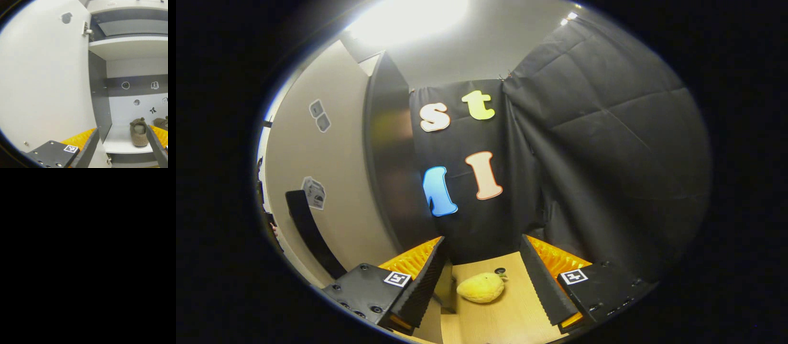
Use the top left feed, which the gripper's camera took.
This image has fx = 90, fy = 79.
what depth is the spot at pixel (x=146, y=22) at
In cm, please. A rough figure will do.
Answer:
24 centimetres
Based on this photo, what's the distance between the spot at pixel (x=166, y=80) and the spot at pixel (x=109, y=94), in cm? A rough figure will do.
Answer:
33 centimetres
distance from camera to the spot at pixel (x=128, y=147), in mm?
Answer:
256 millimetres
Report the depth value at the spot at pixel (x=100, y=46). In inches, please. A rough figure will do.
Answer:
10 inches
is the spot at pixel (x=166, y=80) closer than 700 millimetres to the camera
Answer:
yes
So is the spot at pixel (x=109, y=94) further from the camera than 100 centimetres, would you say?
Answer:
no
